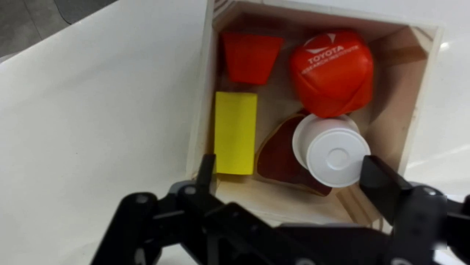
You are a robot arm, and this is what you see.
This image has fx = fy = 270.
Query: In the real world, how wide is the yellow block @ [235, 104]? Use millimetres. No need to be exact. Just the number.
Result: 28
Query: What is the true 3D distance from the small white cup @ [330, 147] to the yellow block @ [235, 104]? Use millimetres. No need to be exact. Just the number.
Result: 68
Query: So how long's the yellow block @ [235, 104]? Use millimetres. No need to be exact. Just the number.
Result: 58
